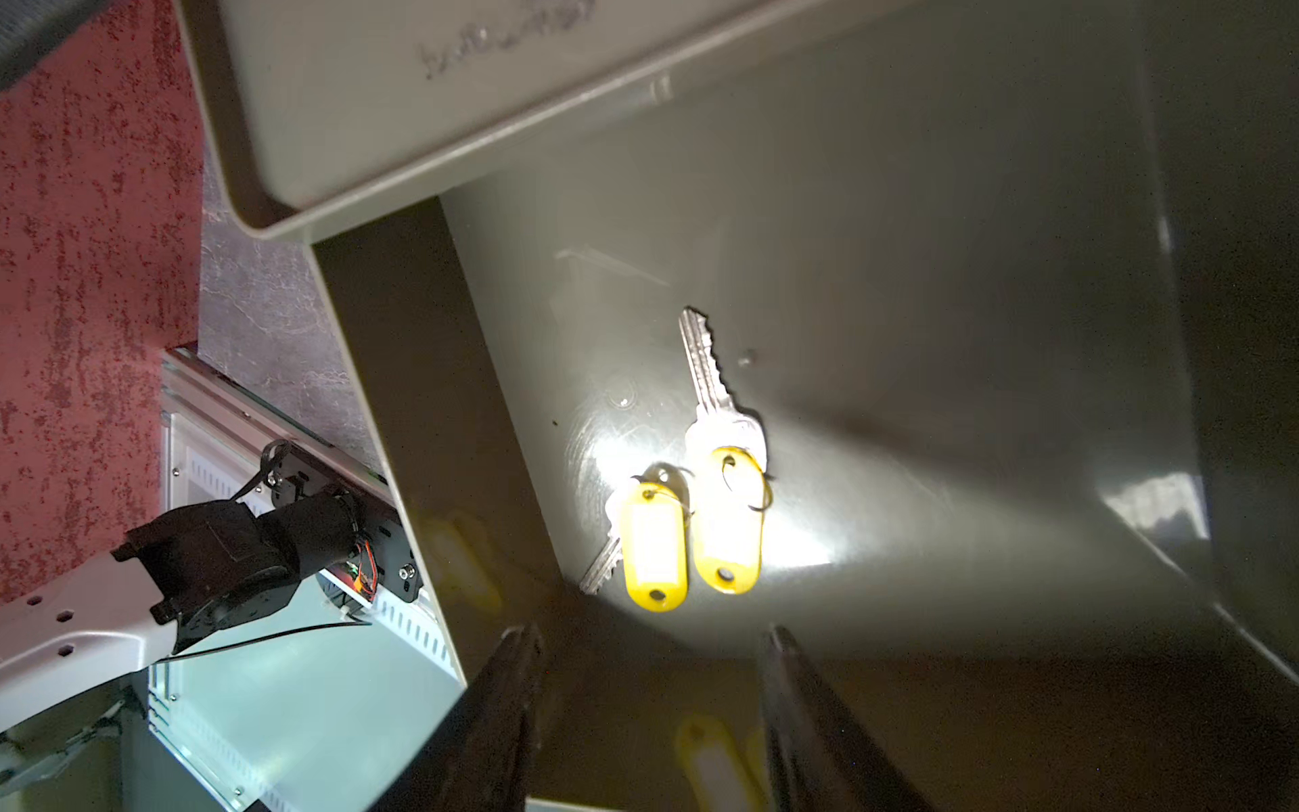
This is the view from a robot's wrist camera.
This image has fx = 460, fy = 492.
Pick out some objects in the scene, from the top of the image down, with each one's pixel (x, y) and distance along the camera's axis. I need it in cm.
1. gray plastic tray: [323, 118], 10.4 cm
2. silver key: [718, 423], 14.6 cm
3. yellow key tag: [729, 504], 14.8 cm
4. yellow key tag: [651, 527], 15.9 cm
5. silver key: [611, 553], 17.1 cm

